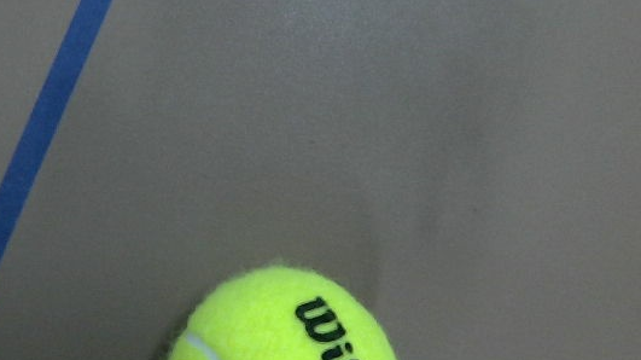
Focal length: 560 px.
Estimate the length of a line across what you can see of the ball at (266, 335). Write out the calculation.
Physical size ≈ 5.7 cm
Endpoints: (181, 335), (385, 335)
Apparent size = 385 − 181 = 204 px
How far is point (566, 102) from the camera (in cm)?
21.0
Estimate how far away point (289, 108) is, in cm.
20.1
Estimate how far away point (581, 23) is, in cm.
21.1
